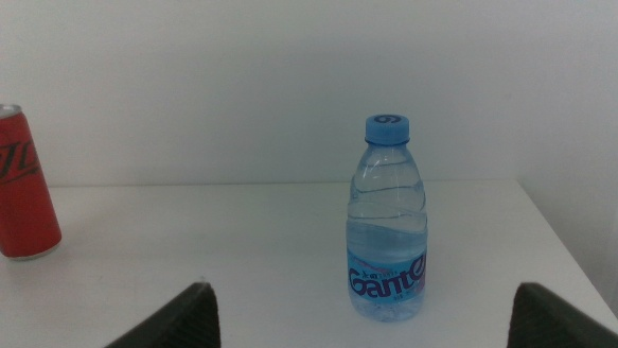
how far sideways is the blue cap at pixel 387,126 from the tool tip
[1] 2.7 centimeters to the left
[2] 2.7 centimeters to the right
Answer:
[2] 2.7 centimeters to the right
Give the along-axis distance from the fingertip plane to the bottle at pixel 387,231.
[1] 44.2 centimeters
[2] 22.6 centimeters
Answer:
[2] 22.6 centimeters
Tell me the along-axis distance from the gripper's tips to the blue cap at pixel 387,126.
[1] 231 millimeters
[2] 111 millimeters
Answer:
[1] 231 millimeters
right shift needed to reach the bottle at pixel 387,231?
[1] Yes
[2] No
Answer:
[1] Yes
